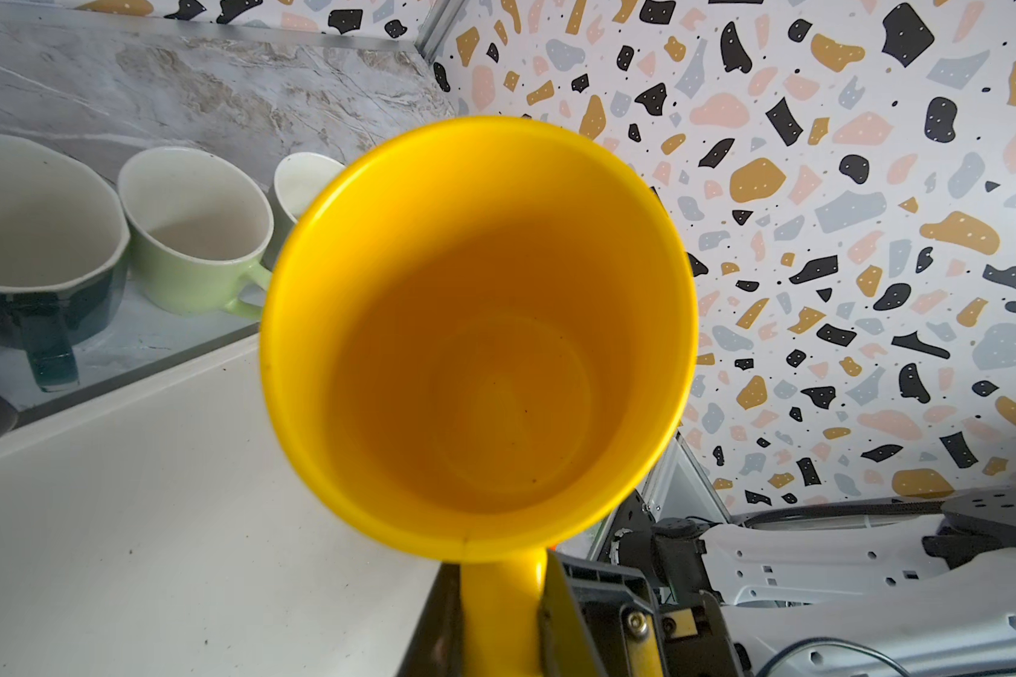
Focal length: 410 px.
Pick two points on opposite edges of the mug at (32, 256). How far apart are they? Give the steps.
Real size ~ 11.5 cm
Endpoints: (32, 141), (32, 369)
Apparent size = 369 - 141 = 228 px
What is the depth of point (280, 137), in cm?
44.3
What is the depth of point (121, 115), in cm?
35.0
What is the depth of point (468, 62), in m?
0.70
